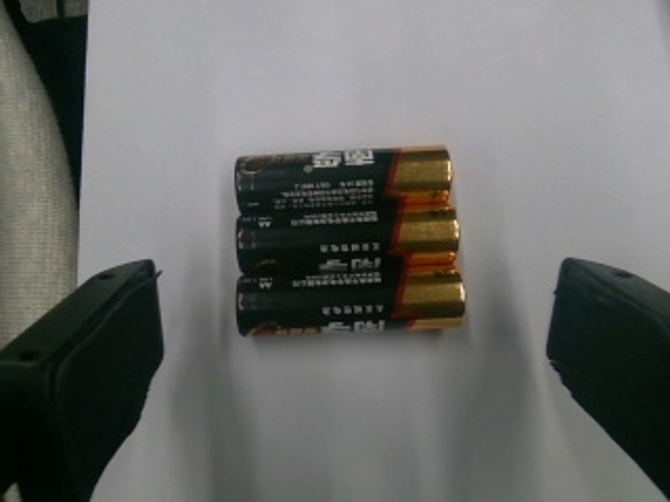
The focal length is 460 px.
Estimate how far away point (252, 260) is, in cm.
10.1
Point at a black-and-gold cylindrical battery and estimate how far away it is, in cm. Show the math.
Pixel: (392, 235)
Edge pixels: (236, 246), (458, 233)
Apparent span = √((458 − 236)² + (246 − 233)²) = 222 px
Real span ≈ 4.8 cm
Depth = focal length × real span ÷ apparent span = 460 × 4.8 ÷ 222 = 9.9 cm
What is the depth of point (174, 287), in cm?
11.2
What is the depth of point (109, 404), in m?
0.070
